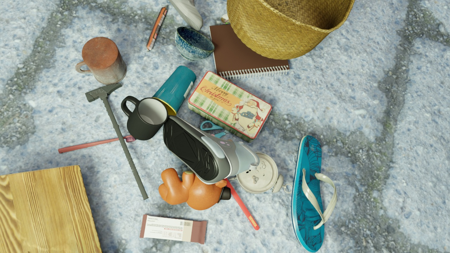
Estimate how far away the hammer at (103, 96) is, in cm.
81.7
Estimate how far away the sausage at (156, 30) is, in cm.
92.0
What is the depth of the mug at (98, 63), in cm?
83.3
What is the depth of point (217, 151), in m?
0.750
